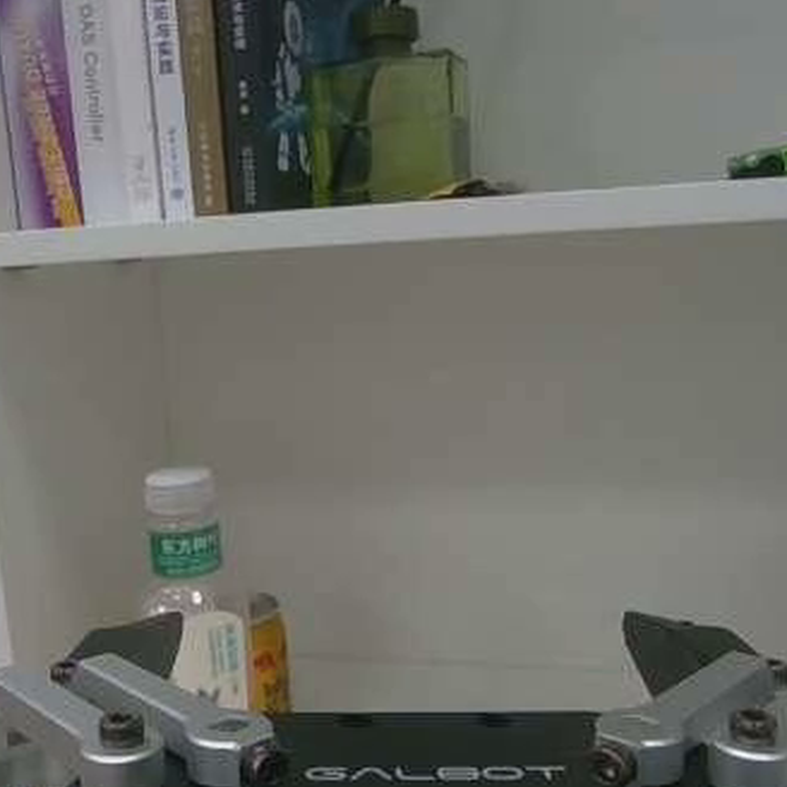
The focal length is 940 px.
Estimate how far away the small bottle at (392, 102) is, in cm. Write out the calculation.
True size ≈ 9.3 cm
Opposite edges: (311, 107), (467, 99)
Size in pixels = √((467 − 311)² + (107 − 99)²) = 156 px
Distance = focal length × true size / size in pixels = 940 × 9.3 / 156 = 56.0 cm
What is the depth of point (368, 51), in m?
0.555
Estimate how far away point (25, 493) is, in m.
0.564
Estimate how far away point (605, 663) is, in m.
0.712
